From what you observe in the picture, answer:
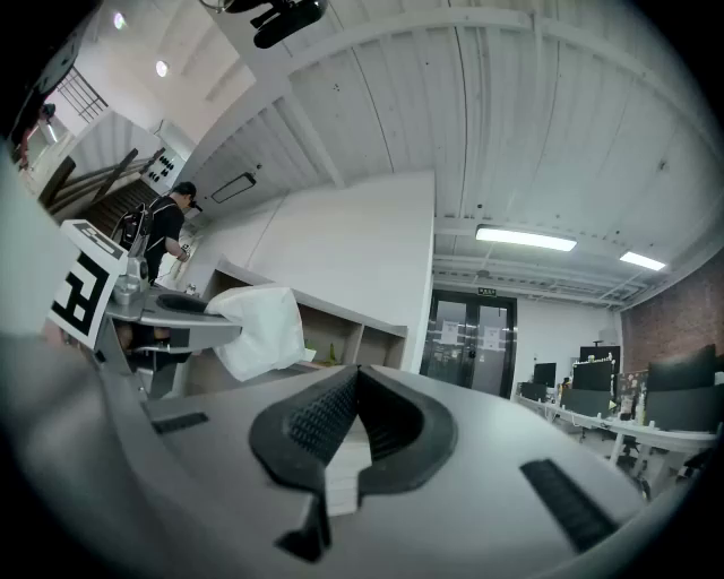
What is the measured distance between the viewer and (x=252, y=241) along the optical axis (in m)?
2.013

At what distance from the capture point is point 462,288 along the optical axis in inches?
128.64

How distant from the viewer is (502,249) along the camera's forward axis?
6.637 feet

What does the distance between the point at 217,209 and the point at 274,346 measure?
4.326 m

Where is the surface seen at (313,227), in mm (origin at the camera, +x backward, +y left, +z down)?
(-1647, 493, -577)

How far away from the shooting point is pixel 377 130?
1.229m

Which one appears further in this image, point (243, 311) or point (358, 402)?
point (243, 311)

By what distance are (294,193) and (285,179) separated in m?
0.238

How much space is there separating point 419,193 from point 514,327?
3.270 metres

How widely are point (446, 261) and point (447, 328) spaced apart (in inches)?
56.24

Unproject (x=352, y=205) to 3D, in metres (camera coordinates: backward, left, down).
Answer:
(-1.595, 0.101, -0.786)

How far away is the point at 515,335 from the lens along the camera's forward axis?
259.4 cm

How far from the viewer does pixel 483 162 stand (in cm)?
118.3

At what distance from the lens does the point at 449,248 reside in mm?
2442

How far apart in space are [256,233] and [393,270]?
199.0 cm

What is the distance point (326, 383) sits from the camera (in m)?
0.082

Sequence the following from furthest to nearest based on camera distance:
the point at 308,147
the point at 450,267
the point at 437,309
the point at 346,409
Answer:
the point at 437,309 → the point at 450,267 → the point at 308,147 → the point at 346,409

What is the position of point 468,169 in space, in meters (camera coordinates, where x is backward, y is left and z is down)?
(-1.307, -1.029, -1.121)

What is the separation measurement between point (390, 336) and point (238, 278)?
0.772 meters

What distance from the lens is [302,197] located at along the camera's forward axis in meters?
2.015

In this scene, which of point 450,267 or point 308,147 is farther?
point 450,267

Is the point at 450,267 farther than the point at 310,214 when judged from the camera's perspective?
Yes

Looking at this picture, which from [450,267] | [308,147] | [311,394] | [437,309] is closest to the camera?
[311,394]
